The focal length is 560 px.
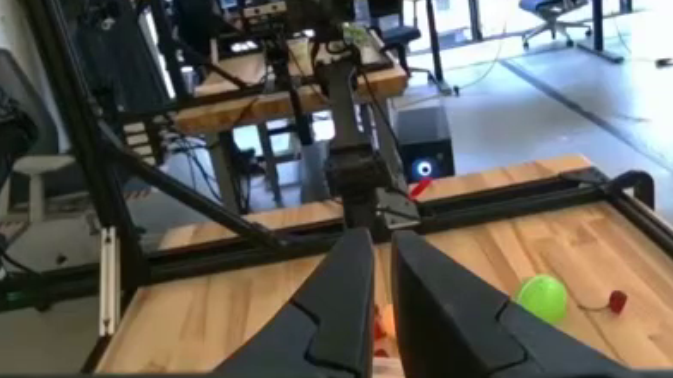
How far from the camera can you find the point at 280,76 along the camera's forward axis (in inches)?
73.37

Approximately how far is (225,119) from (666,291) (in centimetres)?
138.7

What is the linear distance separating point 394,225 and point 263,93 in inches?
42.89

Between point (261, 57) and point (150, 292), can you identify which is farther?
point (261, 57)

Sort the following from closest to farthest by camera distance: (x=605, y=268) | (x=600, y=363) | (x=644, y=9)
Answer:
(x=600, y=363) < (x=605, y=268) < (x=644, y=9)

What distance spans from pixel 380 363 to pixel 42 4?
0.589 metres

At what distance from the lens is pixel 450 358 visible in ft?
0.245

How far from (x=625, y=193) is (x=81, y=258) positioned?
0.868 meters

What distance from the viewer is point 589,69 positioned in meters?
4.154

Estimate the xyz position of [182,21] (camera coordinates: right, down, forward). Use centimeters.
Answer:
(-69.8, -76.1, 250.4)

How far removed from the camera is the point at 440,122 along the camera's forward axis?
252.6 centimetres

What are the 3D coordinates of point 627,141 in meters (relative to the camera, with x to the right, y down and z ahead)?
(1.541, -0.252, 2.935)

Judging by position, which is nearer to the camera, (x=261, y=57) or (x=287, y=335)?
(x=287, y=335)

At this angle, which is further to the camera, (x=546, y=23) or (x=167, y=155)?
(x=546, y=23)

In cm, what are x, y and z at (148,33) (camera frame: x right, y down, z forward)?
(-73.5, -60.8, 215.8)

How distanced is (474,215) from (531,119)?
9.396ft

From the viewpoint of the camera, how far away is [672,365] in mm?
538

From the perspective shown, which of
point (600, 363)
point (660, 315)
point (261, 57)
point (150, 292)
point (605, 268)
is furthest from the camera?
point (261, 57)

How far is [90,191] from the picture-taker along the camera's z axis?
78.2 centimetres

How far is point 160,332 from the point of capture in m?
0.745

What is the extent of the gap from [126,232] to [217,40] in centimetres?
173.6

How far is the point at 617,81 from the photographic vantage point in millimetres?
3813

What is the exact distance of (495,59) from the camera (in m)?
4.834
